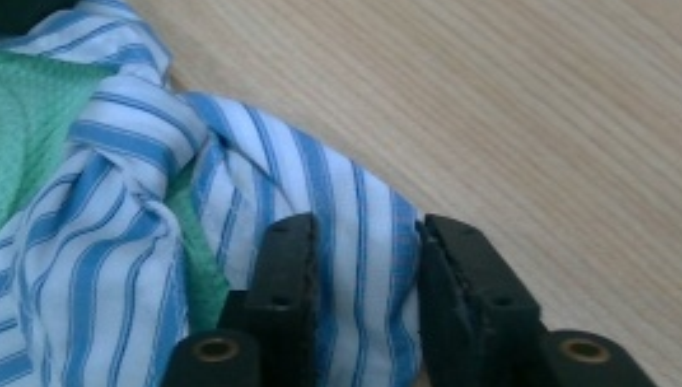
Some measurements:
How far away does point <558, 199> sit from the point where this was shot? 4.7 in
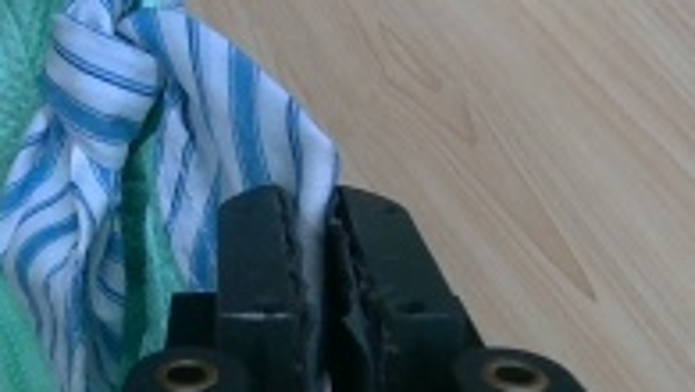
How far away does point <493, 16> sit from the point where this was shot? 13.2 in
